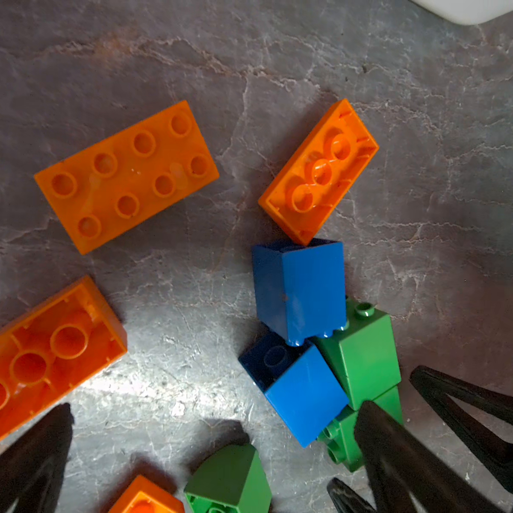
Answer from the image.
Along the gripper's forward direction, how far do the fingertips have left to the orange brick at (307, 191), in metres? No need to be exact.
0.08 m
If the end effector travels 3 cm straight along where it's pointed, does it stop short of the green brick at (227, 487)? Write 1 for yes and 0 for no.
0
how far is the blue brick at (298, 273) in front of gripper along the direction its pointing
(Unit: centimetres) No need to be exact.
5 cm
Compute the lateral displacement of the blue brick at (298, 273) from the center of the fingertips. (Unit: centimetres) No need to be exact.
4 cm right
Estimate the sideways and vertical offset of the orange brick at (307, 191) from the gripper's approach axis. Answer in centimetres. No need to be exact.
5 cm right / 5 cm up
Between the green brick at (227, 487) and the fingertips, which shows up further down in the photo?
the green brick at (227, 487)
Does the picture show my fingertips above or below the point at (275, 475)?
above
